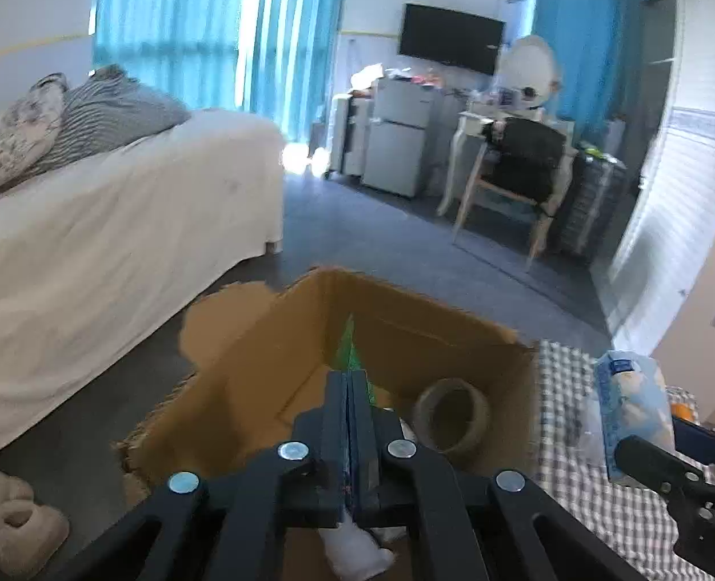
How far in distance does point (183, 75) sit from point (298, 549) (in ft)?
10.183

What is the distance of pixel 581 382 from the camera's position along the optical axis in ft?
1.385

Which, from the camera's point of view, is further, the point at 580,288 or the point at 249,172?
the point at 580,288

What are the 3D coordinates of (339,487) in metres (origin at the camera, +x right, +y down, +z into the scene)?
(-0.004, 0.043, 0.069)

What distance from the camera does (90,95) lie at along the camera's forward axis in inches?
32.97

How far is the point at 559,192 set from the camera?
188.7cm

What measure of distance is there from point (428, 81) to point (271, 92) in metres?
1.527

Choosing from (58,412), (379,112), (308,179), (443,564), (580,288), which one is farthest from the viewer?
(308,179)

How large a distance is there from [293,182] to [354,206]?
0.577 metres

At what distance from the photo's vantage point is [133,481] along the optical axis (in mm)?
155

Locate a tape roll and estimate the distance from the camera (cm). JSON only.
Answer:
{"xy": [450, 416], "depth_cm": 38.9}

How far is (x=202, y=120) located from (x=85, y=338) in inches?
36.73

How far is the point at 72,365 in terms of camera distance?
26.82 inches

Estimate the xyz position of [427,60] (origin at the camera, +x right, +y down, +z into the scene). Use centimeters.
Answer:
(52.5, -166.7, 214.2)

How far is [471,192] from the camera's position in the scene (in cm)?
173.0

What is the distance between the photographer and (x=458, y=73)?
6.928 feet

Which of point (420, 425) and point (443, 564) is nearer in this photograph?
point (443, 564)

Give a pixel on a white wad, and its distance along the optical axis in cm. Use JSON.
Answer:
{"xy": [357, 552], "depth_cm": 22.9}

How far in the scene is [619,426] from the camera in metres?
0.136
